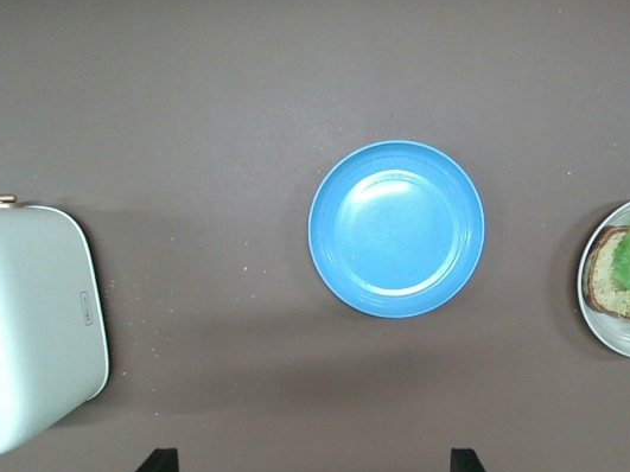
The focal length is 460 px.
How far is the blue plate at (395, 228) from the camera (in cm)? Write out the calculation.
Actual size ≈ 20.0 cm
Opposite edges: (396, 141), (396, 317)
Size in pixels = 317 − 141 = 176 px
Depth = focal length × actual size ÷ size in pixels = 460 × 20.0 ÷ 176 = 52.3 cm
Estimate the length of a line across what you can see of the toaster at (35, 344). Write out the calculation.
Actual size ≈ 23.4 cm
Opposite edges: (35, 205), (35, 435)
Size in pixels = 435 − 205 = 230 px
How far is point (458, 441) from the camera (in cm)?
58.4
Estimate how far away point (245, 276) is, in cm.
54.6
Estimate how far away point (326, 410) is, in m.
0.574
